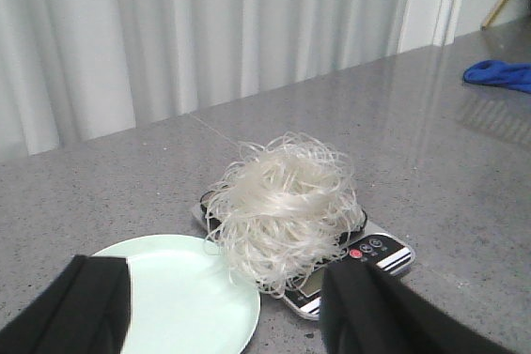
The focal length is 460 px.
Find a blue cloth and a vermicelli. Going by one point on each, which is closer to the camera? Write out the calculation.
Blue cloth: pixel (498, 72), depth ≈ 88.0 cm
Vermicelli: pixel (287, 205), depth ≈ 40.1 cm
Comparison: 40.1 < 88.0
Closer to the camera: vermicelli
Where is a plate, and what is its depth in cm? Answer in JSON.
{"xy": [175, 327], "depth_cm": 39.4}
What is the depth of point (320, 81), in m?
0.925
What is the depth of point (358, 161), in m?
0.645
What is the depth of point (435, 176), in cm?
61.1
